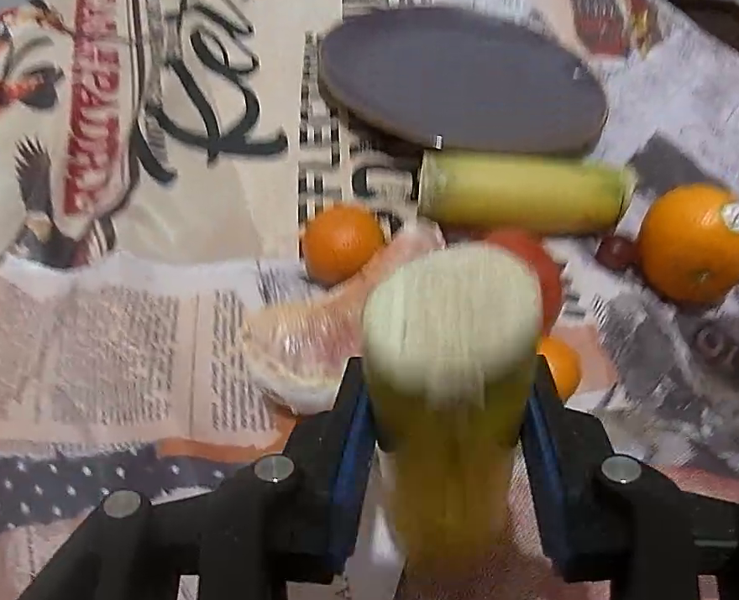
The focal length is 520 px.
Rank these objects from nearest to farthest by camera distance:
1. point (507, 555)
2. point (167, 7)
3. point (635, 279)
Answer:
point (507, 555) → point (635, 279) → point (167, 7)

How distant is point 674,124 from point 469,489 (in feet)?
1.069

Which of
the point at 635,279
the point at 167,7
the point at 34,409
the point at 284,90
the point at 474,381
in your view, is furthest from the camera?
the point at 167,7

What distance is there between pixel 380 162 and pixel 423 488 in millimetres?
201

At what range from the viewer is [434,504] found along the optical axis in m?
0.112

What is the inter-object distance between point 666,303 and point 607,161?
10.5 centimetres

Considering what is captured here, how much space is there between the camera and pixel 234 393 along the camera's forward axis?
20.2 cm

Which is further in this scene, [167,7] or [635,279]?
[167,7]

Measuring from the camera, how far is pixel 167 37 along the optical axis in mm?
323

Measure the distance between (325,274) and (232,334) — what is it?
0.048 m

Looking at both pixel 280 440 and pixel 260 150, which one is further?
pixel 260 150

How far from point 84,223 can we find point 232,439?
14.7 cm

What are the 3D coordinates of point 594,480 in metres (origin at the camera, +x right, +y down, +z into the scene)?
(0.035, 0.030, 0.075)

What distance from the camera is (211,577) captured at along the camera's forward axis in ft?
0.196

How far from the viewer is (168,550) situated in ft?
0.236

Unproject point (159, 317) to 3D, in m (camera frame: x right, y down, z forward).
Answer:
(-0.094, 0.010, 0.218)

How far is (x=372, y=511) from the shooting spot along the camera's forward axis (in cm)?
17.4

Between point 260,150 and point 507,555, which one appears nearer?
point 507,555

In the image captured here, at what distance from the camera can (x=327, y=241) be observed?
0.717ft

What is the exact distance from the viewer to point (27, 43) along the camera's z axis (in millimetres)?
281

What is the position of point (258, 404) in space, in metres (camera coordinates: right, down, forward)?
(-0.045, 0.042, 0.200)

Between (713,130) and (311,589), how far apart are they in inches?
15.18

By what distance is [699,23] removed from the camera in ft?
4.957
